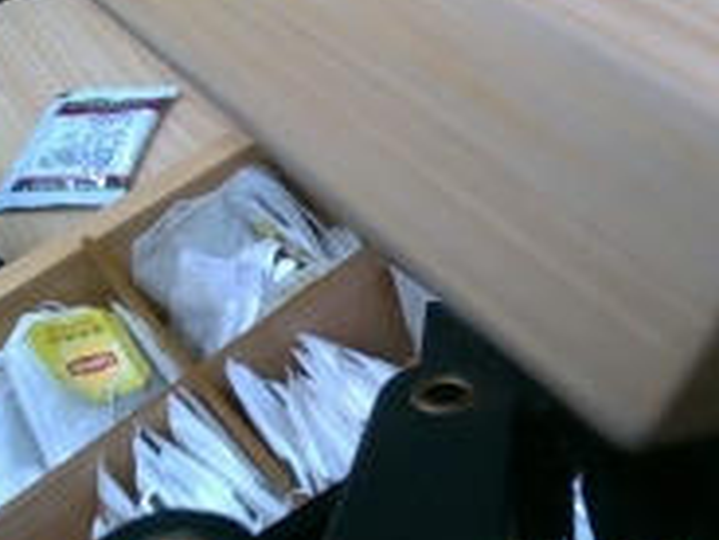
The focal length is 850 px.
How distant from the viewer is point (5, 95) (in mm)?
477

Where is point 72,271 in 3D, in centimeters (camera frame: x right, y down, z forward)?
(-8.9, 0.0, 28.5)

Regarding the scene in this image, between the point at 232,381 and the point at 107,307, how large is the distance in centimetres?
7.2

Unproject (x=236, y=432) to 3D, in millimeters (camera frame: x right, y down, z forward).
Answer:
(-30, 41, 227)

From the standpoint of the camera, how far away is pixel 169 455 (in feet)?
0.75

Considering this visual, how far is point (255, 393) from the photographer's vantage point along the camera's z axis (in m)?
0.24

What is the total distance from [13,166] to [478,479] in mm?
414

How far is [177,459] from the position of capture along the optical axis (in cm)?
22.8

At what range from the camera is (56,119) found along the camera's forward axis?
17.77 inches

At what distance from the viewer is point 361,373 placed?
9.60 inches

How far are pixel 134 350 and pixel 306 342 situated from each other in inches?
2.25

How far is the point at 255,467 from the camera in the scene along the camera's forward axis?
220mm

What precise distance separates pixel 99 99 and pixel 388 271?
25.1 centimetres

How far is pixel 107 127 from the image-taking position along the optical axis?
439 mm

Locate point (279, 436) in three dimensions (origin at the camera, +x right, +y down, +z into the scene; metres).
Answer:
(-0.019, 0.042, 0.230)

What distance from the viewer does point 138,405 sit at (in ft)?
0.86
